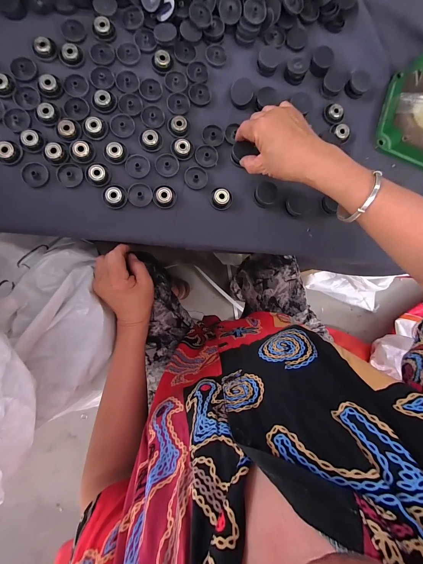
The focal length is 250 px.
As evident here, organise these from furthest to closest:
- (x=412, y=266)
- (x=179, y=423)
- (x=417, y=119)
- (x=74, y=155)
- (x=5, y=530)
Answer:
(x=5, y=530) → (x=417, y=119) → (x=74, y=155) → (x=412, y=266) → (x=179, y=423)

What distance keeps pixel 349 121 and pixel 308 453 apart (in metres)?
0.47

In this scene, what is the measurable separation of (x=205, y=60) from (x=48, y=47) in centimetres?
22.3

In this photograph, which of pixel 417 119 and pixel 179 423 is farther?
pixel 417 119

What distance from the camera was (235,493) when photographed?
17.1 cm

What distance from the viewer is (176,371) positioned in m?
0.37

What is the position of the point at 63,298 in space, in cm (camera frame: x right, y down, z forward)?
(-21.1, 2.4, 35.6)

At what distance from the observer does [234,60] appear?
1.286 feet

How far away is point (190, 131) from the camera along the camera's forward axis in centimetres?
37.1

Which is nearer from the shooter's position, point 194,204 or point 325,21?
point 194,204

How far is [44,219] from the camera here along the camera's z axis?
35.5cm

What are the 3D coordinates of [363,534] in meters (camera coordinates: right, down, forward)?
(0.080, 0.133, 0.132)

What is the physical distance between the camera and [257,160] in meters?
0.32

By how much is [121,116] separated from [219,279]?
22.28 inches

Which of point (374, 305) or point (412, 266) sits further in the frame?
point (374, 305)

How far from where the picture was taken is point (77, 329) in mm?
360

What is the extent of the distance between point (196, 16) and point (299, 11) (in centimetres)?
16.5

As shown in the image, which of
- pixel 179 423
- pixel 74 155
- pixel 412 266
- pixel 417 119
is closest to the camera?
pixel 179 423

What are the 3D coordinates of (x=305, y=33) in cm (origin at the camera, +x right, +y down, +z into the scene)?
(15.0, -39.6, 39.9)

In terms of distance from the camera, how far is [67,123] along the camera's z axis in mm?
344

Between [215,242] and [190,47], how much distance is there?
298mm

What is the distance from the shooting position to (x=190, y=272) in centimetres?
84.2

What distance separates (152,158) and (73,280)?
0.703ft
